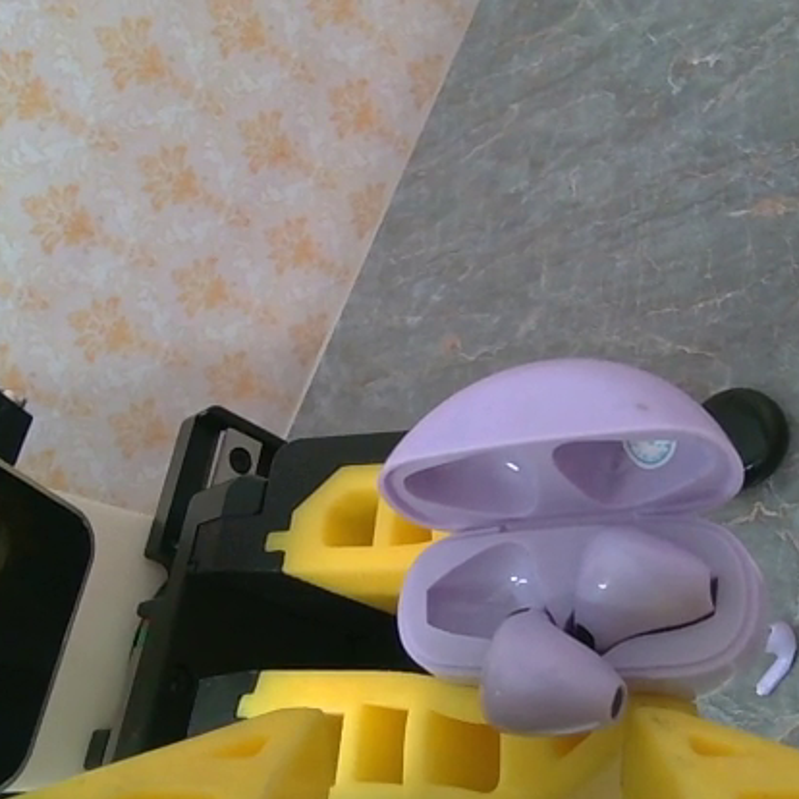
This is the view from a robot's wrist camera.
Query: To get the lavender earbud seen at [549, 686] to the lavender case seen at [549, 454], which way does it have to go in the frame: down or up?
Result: up
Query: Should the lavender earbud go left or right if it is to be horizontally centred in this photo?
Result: left
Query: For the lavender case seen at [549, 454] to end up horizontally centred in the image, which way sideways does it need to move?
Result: left
